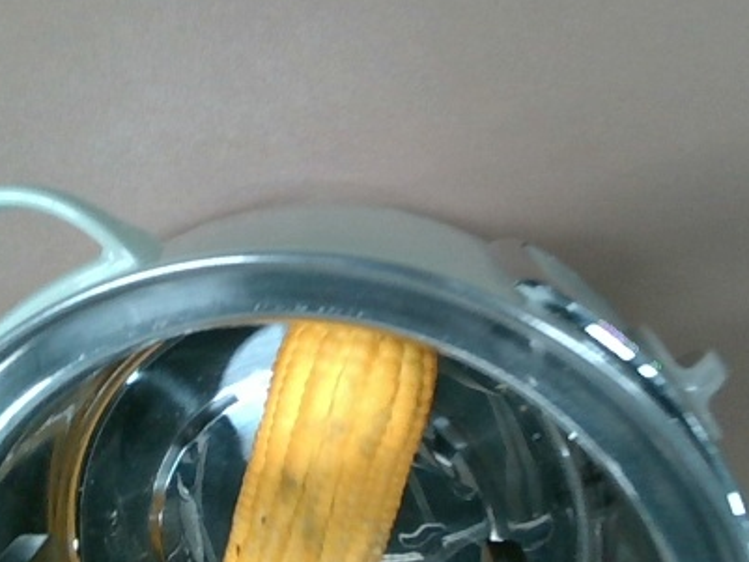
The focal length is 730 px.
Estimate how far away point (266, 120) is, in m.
0.29
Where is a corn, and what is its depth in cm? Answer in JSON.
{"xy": [350, 387], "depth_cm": 20.1}
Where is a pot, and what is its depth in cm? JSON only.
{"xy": [92, 424], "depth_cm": 23.9}
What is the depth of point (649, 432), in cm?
16.7
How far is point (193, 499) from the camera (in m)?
0.27
